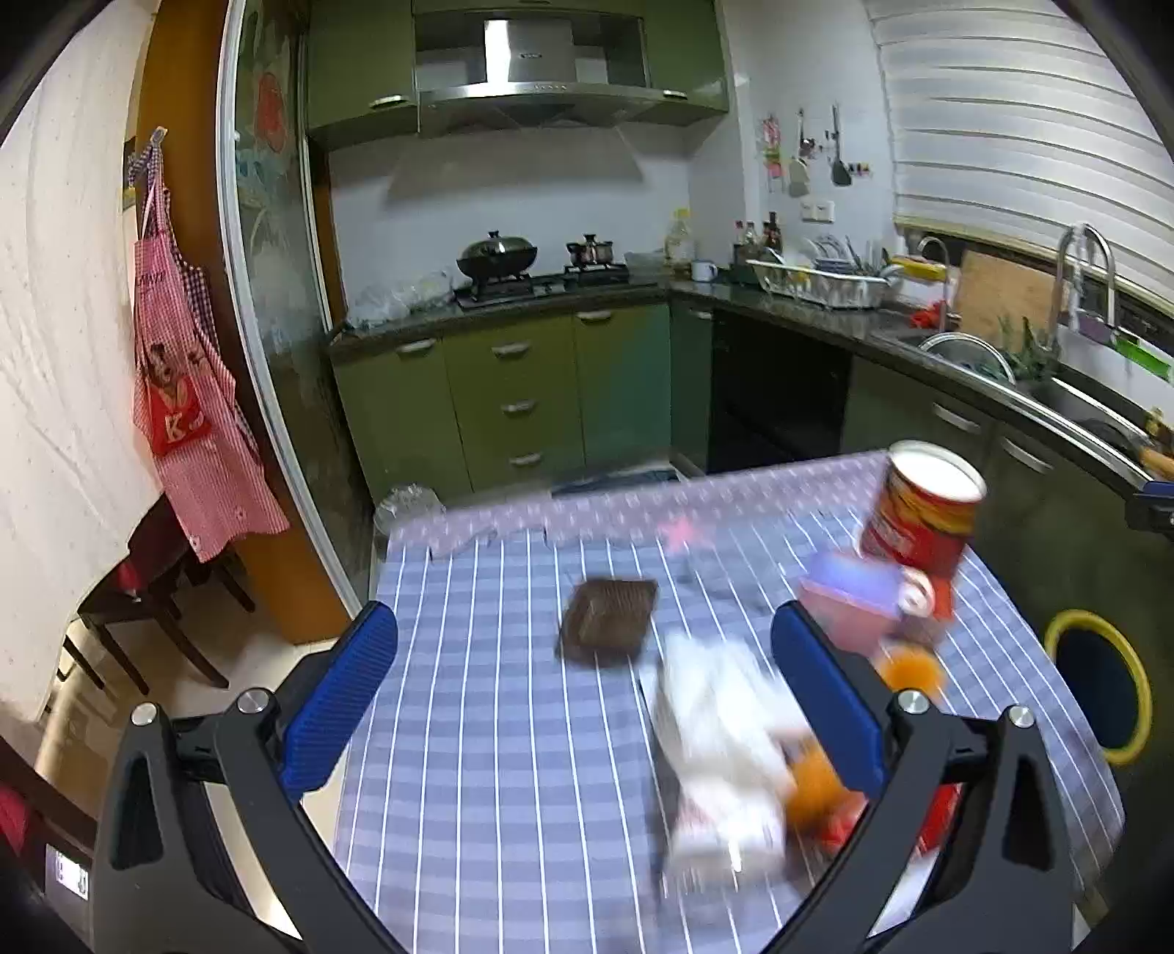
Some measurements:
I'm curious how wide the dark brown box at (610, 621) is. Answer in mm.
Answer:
about 71 millimeters
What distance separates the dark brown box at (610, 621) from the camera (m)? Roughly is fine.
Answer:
about 0.35 meters
